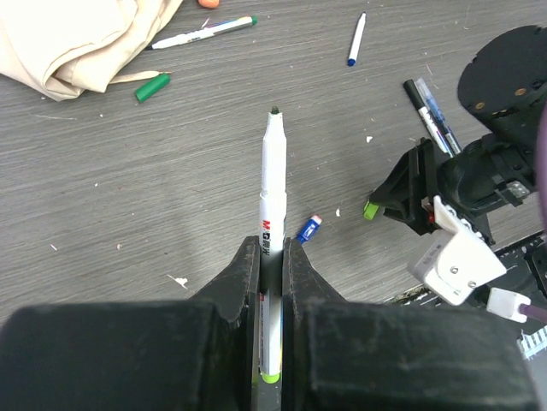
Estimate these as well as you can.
**Question:** Which one is deeper in the image, point column 474, row 247 or point column 436, row 393?
**Answer:** point column 474, row 247

**Question:** Of point column 215, row 204 and point column 33, row 362, which sits deeper in the scene?
**Answer:** point column 215, row 204

**Question:** Point column 230, row 359: less than 3 inches from camera? Return a boolean.
**Answer:** true

**Question:** Please compute the straight-line distance between point column 230, row 359 and point column 474, row 247.
**Answer:** around 9.2 inches

**Question:** I need to know: is point column 291, row 213 over 30 inches from the camera? Return a boolean.
**Answer:** false

**Question:** Compute the depth of point column 307, row 15 in camera coordinates.
**Answer:** around 16.9 inches

